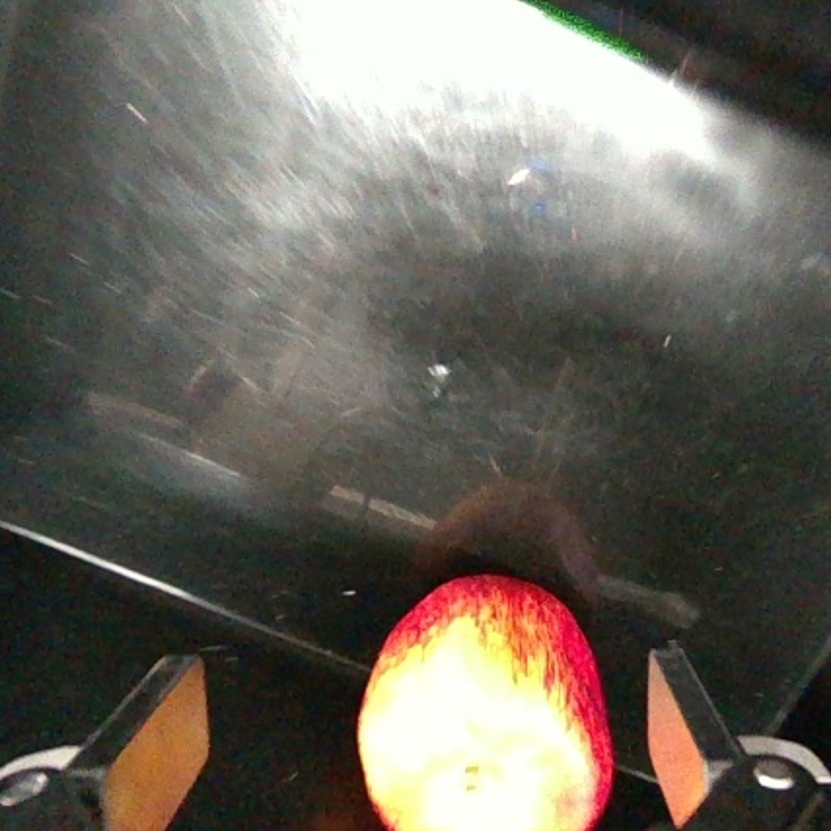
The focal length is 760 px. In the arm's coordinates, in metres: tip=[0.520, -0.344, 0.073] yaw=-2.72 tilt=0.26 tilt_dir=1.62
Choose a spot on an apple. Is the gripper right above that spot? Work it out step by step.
Apple: pixel (483, 717)
Going straight down, the gripper lands at: (469, 501)
Gap right in the picture ≈ 0.009 m
Gap up in the picture ≈ -0.030 m
Picture right, in the arm's axes = (cos(yaw), sin(yaw)) = (cos(-2.72), sin(-2.72)) = (-0.912, -0.409)
Picture up, in the arm's axes = (-sin(yaw), cos(yaw)) = (0.409, -0.912)
Move = gap right · picture right + gap up · picture up = 0.009 · (-0.912, -0.409) + (-0.030) · (0.409, -0.912) = (-0.020, 0.024) m
Target = tip + move = (0.520, -0.344) + (-0.020, 0.024) = (0.500, -0.320) m
Length of the move = √((-0.020)² + 0.024²) = 0.031 m
Lined up (within 0.02 m)? 0.031 ≥ 0.02, so no
